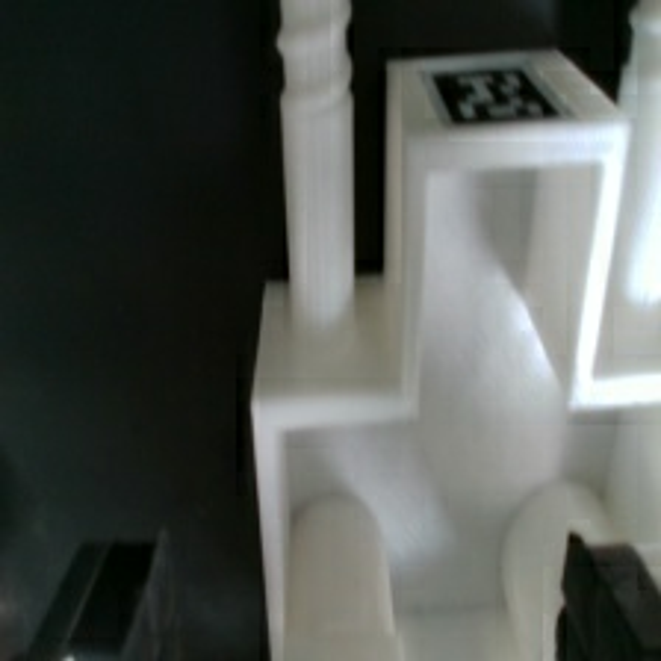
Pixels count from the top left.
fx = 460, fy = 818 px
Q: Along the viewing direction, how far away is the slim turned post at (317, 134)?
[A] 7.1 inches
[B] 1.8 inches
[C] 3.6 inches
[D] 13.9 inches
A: C
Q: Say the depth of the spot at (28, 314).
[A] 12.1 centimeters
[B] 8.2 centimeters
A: A
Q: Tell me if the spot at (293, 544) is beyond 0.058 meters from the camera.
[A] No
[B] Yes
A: B
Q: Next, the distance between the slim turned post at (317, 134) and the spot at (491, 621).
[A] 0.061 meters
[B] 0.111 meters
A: B
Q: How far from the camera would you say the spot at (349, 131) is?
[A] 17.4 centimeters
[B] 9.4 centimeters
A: B
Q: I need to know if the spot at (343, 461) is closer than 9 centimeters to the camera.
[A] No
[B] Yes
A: A
